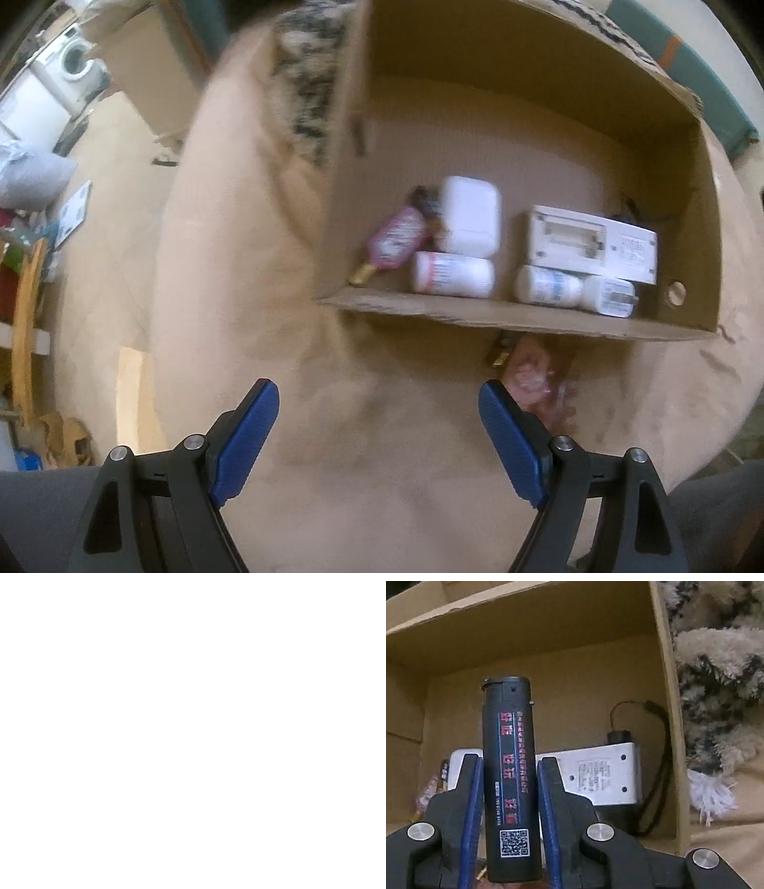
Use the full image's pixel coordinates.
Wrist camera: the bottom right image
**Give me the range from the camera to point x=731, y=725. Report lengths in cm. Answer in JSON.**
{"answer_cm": 26.5}

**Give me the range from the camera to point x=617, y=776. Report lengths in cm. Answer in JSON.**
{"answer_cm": 25.2}

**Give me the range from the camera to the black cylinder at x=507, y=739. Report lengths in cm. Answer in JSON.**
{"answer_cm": 11.5}

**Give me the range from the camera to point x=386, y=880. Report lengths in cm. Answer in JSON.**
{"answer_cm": 5.9}

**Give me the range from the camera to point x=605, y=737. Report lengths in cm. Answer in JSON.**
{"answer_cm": 30.1}

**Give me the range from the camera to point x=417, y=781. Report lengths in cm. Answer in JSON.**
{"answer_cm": 36.2}

